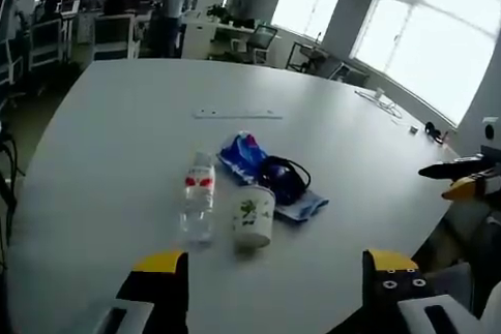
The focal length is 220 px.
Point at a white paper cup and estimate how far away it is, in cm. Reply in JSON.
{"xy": [253, 218], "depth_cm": 29.9}
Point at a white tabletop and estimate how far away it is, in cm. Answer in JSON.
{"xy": [105, 171], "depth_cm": 32.1}
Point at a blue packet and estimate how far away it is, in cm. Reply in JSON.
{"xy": [242, 156], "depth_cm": 43.3}
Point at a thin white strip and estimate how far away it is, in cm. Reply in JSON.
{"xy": [237, 115], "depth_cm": 63.9}
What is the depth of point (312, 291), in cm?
28.2
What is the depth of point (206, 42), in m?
2.75
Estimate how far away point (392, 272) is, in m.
0.07
